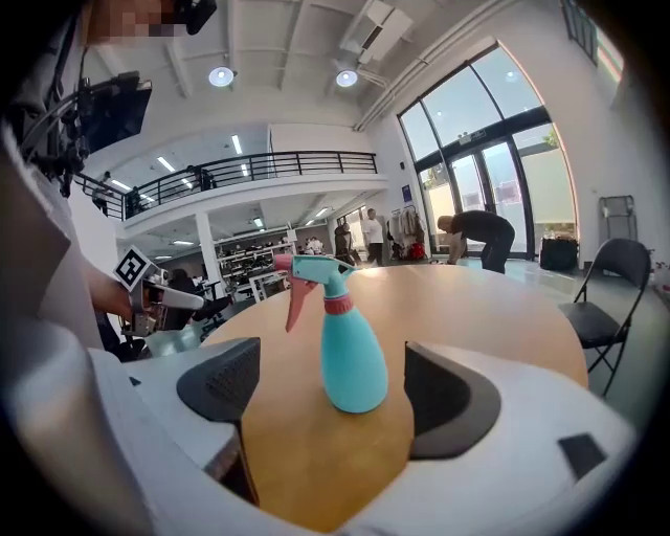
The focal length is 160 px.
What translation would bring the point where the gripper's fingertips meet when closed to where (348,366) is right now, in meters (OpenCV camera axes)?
(0.025, 0.055, 0.047)

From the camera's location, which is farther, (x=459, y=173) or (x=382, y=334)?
(x=459, y=173)

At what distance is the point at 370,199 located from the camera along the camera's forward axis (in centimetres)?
535.4

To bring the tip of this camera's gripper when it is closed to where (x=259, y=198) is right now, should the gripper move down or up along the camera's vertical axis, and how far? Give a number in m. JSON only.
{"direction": "up", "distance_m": 1.606}

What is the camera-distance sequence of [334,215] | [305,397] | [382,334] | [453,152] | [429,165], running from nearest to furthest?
[305,397] < [382,334] < [453,152] < [429,165] < [334,215]

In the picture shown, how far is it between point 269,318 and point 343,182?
4.255 metres

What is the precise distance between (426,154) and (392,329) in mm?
4780

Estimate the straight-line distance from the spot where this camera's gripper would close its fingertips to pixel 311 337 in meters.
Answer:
0.258

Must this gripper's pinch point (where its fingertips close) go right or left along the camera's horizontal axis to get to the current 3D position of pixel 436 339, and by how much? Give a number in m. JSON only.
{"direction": "right", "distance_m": 0.190}

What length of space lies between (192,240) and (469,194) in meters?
8.729

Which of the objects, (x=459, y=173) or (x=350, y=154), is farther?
(x=350, y=154)

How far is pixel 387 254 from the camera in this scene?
499.6cm

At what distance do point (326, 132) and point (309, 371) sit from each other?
5.620 m

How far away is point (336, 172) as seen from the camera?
4082 millimetres

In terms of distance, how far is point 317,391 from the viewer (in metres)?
0.190

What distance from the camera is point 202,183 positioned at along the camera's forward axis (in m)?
2.913

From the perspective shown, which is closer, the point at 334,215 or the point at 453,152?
the point at 453,152

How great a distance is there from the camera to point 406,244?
157.25 inches

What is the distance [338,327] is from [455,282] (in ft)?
1.586

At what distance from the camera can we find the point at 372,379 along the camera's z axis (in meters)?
0.154

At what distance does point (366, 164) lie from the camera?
4.391m

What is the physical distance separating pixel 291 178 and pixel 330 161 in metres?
1.393

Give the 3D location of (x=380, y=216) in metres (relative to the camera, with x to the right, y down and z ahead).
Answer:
(1.621, -1.672, 4.972)

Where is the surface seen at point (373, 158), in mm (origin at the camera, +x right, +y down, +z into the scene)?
(1347, -3491, 4446)

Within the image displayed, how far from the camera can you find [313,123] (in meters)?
3.772

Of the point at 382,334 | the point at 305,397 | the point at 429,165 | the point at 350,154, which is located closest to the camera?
the point at 305,397

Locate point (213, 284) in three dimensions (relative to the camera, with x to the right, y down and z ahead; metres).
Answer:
(-1.710, 0.253, 1.977)
